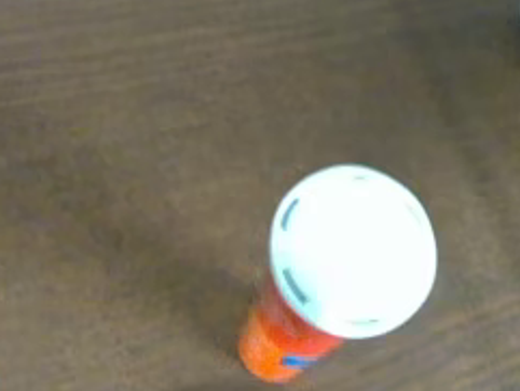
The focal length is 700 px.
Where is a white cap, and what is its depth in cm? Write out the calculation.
Location: (352, 245)
Edge pixels: (352, 165), (352, 338)
Size in pixels = 338 - 165 = 173 px
Actual size ≈ 3.5 cm
Depth = focal length · actual size / size in pixels = 700 · 3.5 / 173 = 14.2 cm
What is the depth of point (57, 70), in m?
0.297
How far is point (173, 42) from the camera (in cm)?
31.3
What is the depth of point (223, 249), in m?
0.274
